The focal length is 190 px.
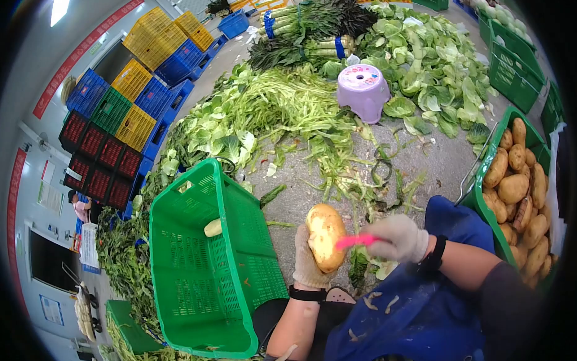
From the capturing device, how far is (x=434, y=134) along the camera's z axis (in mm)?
696

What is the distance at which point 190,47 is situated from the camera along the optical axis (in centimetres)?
199.9

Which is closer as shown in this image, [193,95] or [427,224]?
[427,224]

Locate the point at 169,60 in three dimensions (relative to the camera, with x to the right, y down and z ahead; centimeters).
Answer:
(-165.2, -166.9, 187.8)

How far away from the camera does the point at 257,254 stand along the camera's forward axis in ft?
2.078

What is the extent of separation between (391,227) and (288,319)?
0.247 m

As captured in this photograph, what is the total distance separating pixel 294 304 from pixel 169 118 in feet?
7.740

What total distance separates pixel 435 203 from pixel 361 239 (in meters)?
0.403

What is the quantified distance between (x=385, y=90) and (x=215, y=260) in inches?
49.17

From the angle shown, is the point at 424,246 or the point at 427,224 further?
the point at 427,224

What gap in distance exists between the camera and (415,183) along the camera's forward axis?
675 mm

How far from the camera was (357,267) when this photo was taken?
642 millimetres

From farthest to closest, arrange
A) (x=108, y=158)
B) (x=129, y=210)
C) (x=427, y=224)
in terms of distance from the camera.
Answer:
(x=129, y=210), (x=108, y=158), (x=427, y=224)

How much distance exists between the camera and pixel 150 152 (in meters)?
1.698

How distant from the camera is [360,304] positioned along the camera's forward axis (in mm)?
386

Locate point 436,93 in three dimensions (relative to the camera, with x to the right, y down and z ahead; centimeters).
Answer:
(77.4, -44.0, 68.4)

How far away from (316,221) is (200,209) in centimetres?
79.6

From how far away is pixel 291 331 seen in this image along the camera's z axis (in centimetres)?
27.1

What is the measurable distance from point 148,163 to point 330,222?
6.902 feet

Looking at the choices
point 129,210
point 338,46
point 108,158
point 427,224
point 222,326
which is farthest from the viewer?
point 129,210

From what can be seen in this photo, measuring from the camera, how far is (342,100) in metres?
0.866

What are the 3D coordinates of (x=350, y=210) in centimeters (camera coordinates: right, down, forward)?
(25.5, 12.3, 75.3)
